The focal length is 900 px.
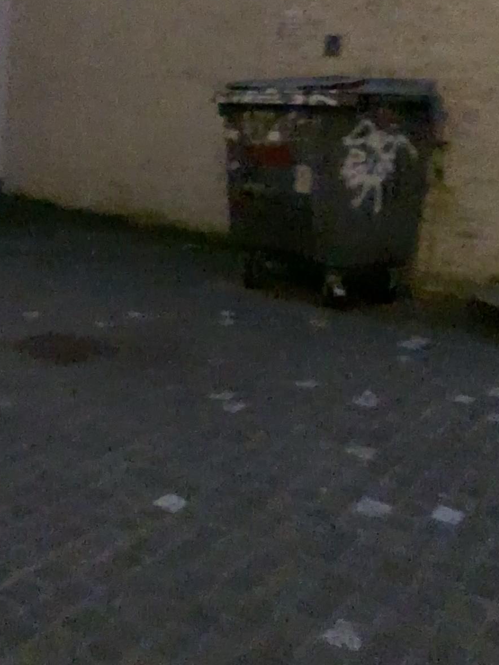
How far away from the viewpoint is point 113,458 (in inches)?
129

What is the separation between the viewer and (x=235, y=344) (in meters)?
4.50

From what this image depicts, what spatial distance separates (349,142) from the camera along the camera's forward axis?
15.9 feet

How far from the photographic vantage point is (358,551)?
2.69m

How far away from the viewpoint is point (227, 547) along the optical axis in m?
2.71

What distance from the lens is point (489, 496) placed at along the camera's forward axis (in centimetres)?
301

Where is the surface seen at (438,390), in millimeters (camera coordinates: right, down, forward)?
(815, 250, 3914)

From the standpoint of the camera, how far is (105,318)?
4881 millimetres

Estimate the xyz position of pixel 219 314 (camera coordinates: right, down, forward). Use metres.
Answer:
(-0.17, -0.10, 4.98)

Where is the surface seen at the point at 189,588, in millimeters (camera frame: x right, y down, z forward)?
(-163, 695, 2500)

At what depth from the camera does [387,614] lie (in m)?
2.39

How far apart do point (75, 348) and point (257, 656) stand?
2.41m

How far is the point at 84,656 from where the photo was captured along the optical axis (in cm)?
223
